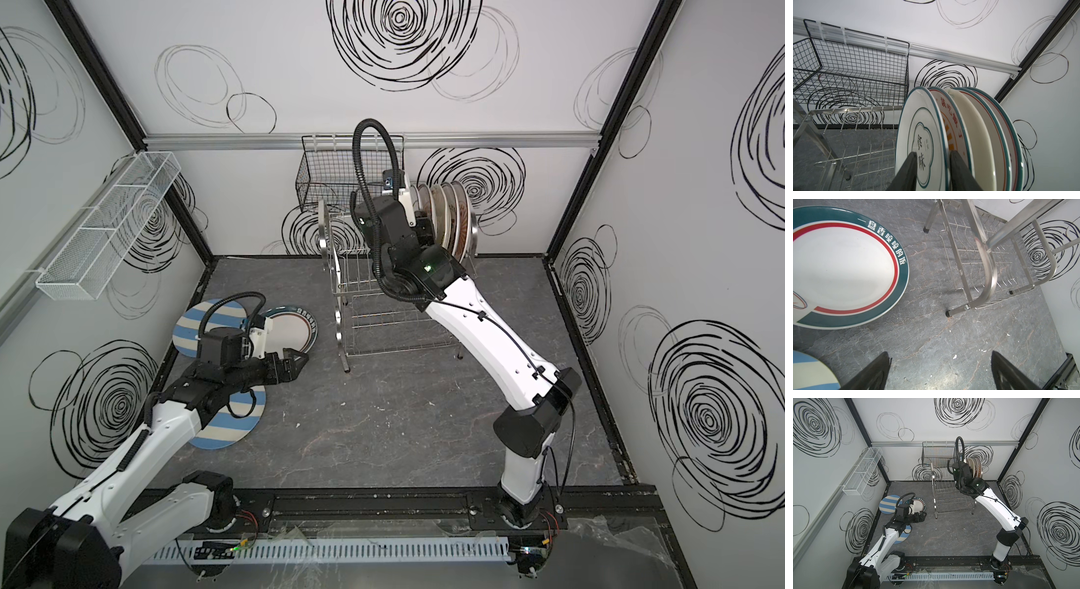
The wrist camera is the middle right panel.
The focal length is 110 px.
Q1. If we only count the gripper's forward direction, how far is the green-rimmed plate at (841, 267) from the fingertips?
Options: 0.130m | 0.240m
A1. 0.130m

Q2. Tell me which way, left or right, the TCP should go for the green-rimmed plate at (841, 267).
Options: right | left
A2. left

